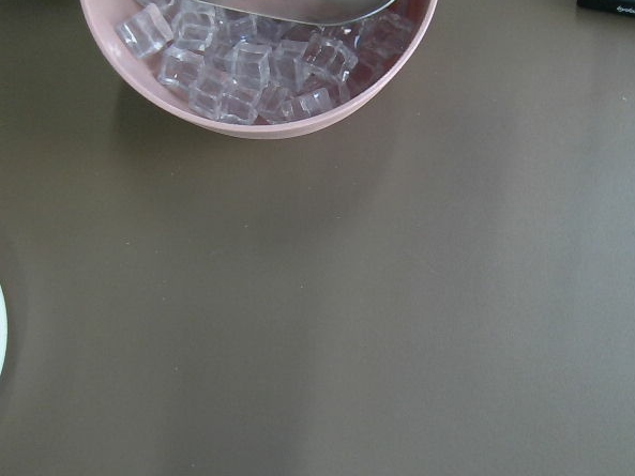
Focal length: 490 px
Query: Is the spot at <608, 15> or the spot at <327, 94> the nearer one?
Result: the spot at <327, 94>
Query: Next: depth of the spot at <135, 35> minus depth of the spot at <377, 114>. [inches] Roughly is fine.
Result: roughly -2 inches
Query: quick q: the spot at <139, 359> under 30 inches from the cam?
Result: yes
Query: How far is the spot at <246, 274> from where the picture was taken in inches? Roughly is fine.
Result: roughly 13 inches
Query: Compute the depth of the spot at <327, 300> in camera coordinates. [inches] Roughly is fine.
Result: roughly 13 inches
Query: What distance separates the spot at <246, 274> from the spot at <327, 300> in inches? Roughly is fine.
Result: roughly 2 inches
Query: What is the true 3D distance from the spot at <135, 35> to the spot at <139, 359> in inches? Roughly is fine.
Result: roughly 8 inches
